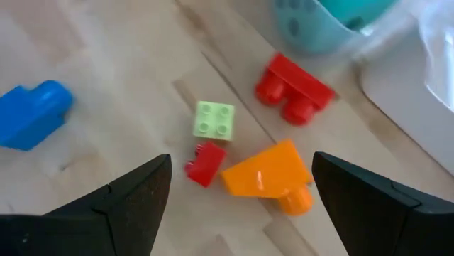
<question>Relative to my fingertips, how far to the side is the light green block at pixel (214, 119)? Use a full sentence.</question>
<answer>The left/right displacement of the light green block at pixel (214, 119) relative to the tool tip is 2.1 cm to the left.</answer>
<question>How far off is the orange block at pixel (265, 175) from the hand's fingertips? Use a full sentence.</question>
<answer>From the end effector fingertips to the orange block at pixel (265, 175) it is 7.4 cm.</answer>
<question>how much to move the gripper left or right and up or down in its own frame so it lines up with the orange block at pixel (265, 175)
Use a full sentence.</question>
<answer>The alignment correction needed for the orange block at pixel (265, 175) in the gripper frame is 1.9 cm to the right and 4.2 cm down.</answer>
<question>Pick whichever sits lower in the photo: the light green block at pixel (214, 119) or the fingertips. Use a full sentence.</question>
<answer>In the photo, the fingertips appear lower than the light green block at pixel (214, 119).</answer>
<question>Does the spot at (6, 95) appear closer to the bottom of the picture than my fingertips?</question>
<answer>No.</answer>
